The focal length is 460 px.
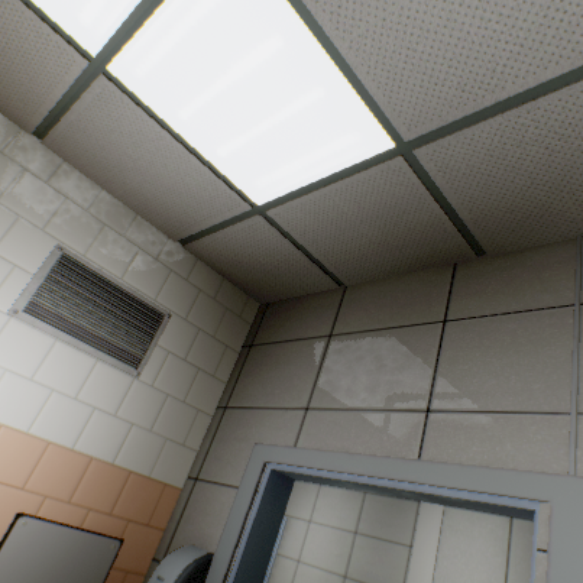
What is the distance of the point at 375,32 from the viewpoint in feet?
5.26

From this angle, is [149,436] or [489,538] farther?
[489,538]

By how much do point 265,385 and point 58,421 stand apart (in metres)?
1.18

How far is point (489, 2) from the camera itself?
1389 millimetres

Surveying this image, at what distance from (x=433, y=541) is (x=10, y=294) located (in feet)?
15.2

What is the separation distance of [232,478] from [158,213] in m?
1.72

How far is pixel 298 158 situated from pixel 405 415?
1.34 meters

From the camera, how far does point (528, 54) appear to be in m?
1.47

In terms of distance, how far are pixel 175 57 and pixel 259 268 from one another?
153cm

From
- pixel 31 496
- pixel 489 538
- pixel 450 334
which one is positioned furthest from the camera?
pixel 489 538

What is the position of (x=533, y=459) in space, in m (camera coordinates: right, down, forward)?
(0.91, 0.63, 1.64)

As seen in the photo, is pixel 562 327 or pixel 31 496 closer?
pixel 562 327

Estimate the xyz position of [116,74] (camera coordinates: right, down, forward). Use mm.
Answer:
(-774, -975, 2212)

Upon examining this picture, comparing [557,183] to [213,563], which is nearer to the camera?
[557,183]

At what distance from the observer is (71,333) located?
2.81 meters

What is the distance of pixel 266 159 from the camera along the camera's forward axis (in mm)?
2331

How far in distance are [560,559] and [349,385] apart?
132 centimetres

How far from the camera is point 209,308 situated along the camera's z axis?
11.3 ft

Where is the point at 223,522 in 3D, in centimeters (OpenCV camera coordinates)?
(-37, 131, 264)

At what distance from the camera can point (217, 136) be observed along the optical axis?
7.60 feet

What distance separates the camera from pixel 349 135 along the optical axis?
202 cm

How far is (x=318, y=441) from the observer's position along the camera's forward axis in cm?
247

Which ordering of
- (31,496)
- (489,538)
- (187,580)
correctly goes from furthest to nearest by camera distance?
(489,538), (31,496), (187,580)
